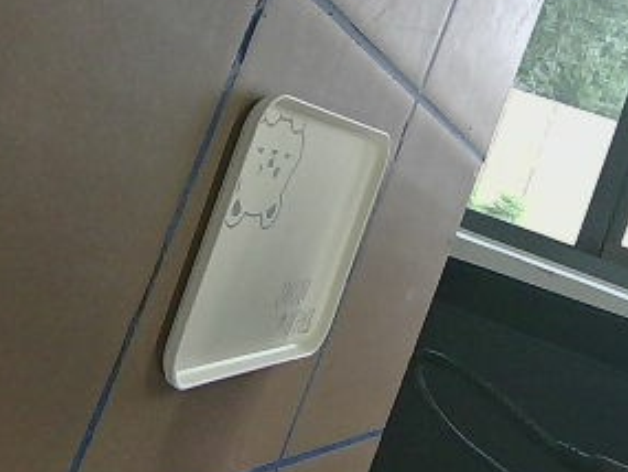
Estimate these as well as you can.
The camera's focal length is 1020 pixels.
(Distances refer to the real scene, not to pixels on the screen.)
How far is point (230, 84) away from point (58, 453)? Roughly is fine.
Answer: 25 cm
How far is point (399, 120) away from point (364, 336)? Roughly is fine.
Answer: 28 cm
How far is point (499, 106) away from point (380, 164)? Roughly is fine.
Answer: 46 cm
distance camera point (380, 164)
Roughly is fine.
Answer: 99 cm
Tell which is farther away: point (399, 120) or point (364, 336).
Answer: point (364, 336)
If I'm looking through this camera, how far away is point (230, 84)? Roughly is fine.
Answer: 67 cm
